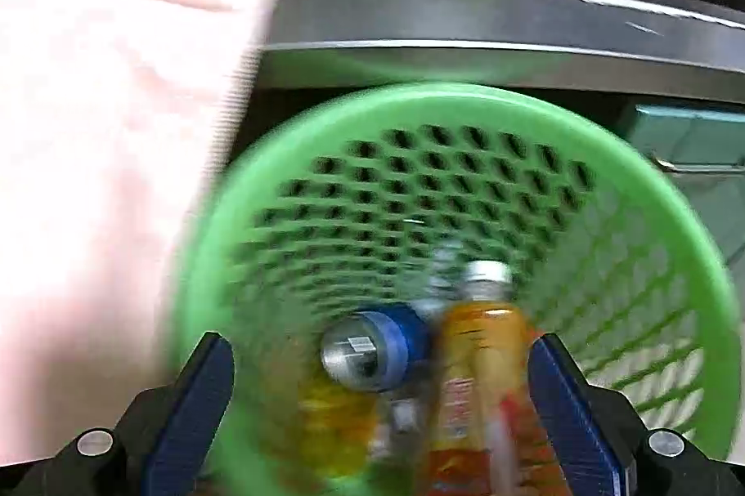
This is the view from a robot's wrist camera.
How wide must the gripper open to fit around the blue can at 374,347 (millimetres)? I'd estimate 80 millimetres.
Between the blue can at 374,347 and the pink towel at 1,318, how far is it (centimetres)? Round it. I get 24 centimetres.
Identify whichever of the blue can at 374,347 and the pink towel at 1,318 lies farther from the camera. The blue can is the farther one.
